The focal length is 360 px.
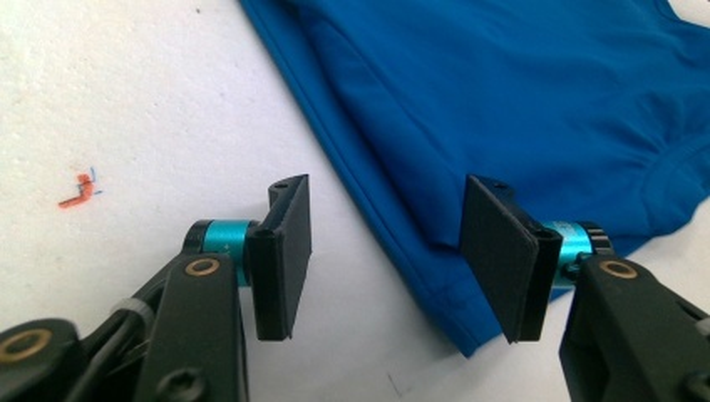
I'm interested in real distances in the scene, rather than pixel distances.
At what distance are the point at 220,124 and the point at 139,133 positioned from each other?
0.081 ft

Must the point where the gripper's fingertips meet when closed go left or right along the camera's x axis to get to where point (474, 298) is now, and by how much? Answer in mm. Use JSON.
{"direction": "right", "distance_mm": 26}

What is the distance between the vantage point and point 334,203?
11.6 centimetres

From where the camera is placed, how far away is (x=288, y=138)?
0.132m

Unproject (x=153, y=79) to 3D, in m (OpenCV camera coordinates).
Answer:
(-0.070, -0.042, 0.127)

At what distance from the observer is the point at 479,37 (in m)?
0.176

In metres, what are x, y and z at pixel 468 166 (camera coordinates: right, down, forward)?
(0.041, -0.012, 0.131)

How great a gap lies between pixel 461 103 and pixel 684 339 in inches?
4.53

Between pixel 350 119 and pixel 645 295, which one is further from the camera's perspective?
pixel 350 119

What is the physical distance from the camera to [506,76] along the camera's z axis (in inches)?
6.73

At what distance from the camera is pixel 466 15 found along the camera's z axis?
0.602 feet

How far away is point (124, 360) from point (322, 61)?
11.8 cm

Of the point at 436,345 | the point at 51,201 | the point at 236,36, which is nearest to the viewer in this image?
the point at 51,201

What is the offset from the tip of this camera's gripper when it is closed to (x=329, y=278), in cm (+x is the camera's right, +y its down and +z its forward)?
(-1.8, 1.8, 0.3)

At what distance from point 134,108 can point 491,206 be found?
0.373ft

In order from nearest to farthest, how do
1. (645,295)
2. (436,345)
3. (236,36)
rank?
(645,295) → (436,345) → (236,36)

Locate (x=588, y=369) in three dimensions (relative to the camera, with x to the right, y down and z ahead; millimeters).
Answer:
(45, 32, 68)

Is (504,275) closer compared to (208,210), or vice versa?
(504,275)

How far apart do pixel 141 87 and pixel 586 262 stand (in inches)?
5.48

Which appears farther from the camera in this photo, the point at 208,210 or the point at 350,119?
the point at 350,119

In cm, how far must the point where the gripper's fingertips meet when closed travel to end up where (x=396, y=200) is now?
1.1

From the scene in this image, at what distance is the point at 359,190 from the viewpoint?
0.376 feet

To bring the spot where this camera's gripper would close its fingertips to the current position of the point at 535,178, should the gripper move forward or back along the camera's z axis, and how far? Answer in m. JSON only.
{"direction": "forward", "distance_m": 0.031}

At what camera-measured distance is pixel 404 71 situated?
14.7cm

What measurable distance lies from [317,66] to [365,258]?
0.257 ft

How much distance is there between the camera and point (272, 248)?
72 millimetres

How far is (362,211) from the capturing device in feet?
0.372
